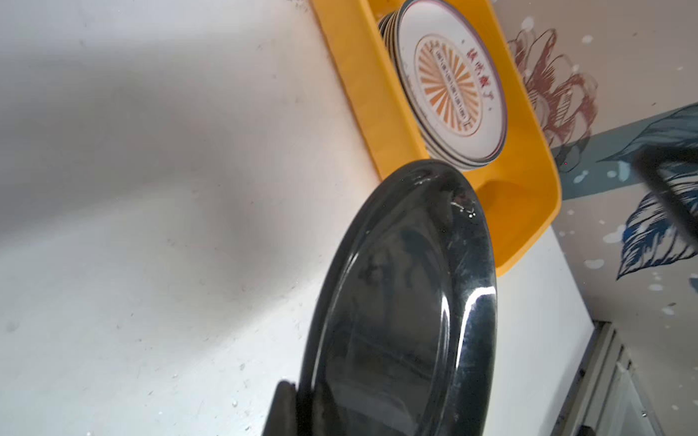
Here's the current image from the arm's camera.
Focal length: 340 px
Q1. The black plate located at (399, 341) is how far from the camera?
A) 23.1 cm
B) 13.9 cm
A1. B) 13.9 cm

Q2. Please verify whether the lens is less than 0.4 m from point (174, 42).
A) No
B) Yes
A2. B) Yes

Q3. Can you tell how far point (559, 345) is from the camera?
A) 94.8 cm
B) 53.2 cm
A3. B) 53.2 cm

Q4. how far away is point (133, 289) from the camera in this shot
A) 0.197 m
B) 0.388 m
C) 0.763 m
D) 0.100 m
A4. A) 0.197 m

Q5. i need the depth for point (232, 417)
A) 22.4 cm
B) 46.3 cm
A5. A) 22.4 cm

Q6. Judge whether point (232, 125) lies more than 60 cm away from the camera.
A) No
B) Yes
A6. A) No

